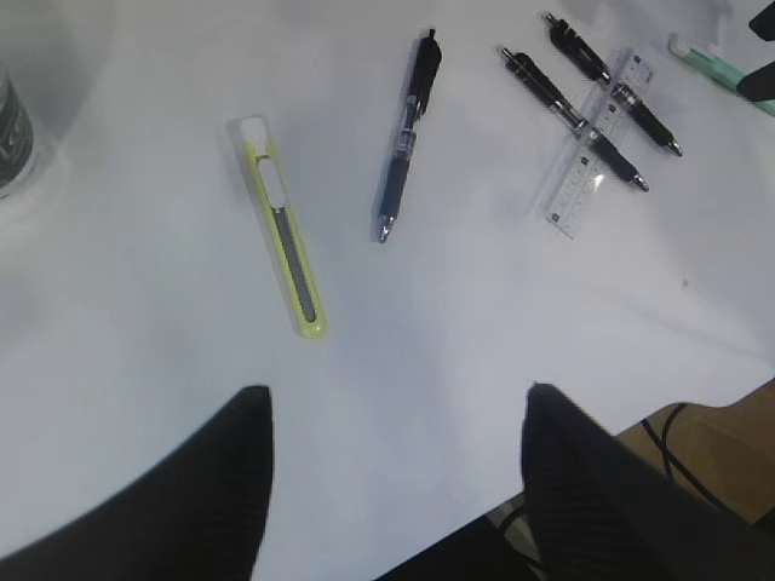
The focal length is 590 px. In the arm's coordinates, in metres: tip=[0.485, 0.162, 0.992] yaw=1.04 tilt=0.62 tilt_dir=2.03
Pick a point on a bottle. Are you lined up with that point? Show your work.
Bottle: at (17, 139)
Spot straight below the gripper: (245, 380)
Error right in the image ≈ -0.106 m
Error up in the image ≈ 0.103 m
Image right, in the arm's axes = (cos(yaw), sin(yaw)) = (cos(1.04), sin(1.04)) = (0.506, 0.862)
Image up, in the arm's axes = (-sin(yaw), cos(yaw)) = (-0.862, 0.506)
Move = error right × image right + error up × image up = -0.106 × (0.506, 0.862) + 0.103 × (-0.862, 0.506) = (-0.142, -0.039) m
Target = tip + move = (0.485, 0.162) + (-0.142, -0.039) = (0.343, 0.123) m
Distance to move = √((-0.142)² + (-0.039)²) = 0.147 m
Lined up (within 0.02 m)? 0.147 ≥ 0.02, so no
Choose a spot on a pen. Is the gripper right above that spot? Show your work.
Pen: at (429, 53)
Spot straight below the gripper: (245, 380)
Error right in the image ≈ 0.107 m
Error up in the image ≈ 0.205 m
Image right, in the arm's axes = (cos(yaw), sin(yaw)) = (cos(1.04), sin(1.04)) = (0.506, 0.862)
Image up, in the arm's axes = (-sin(yaw), cos(yaw)) = (-0.862, 0.506)
Move = error right × image right + error up × image up = 0.107 × (0.506, 0.862) + 0.205 × (-0.862, 0.506) = (-0.123, 0.196) m
Target = tip + move = (0.485, 0.162) + (-0.123, 0.196) = (0.362, 0.358) m
Distance to move = √((-0.123)² + 0.196²) = 0.231 m
Lined up (within 0.02 m)? 0.231 ≥ 0.02, so no
